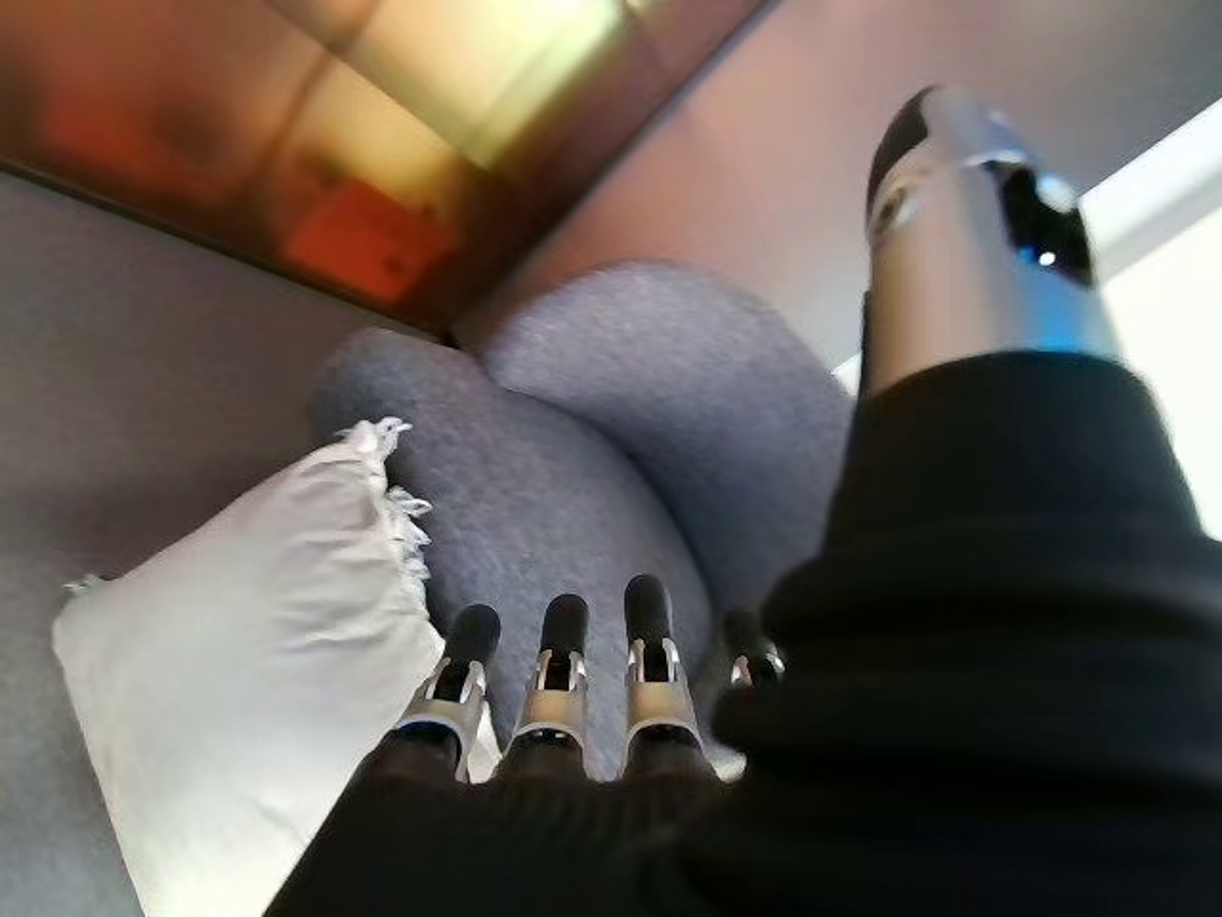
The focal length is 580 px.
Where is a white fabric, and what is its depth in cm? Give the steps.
Pixel: (239, 669)
Endpoints: (86, 743), (430, 628)
Size in the image = sqrt((430 - 86)^2 + (743 - 628)^2) = 363 px
True size ≈ 33.6 cm
Depth = focal length * true size / size in the image = 580 * 33.6 / 363 = 53.7 cm
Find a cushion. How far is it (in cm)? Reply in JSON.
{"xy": [545, 514], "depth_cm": 73.1}
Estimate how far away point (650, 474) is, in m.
1.137
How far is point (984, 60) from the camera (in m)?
1.081
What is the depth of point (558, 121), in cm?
130.7
